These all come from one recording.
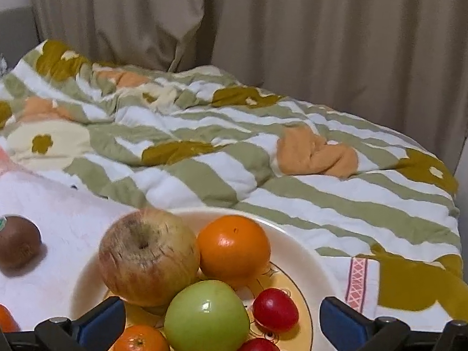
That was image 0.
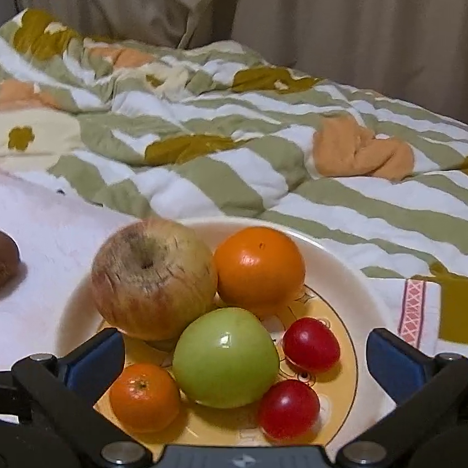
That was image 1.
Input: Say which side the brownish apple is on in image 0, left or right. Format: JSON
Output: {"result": "left"}
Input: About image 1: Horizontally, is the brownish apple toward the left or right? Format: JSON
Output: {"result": "left"}
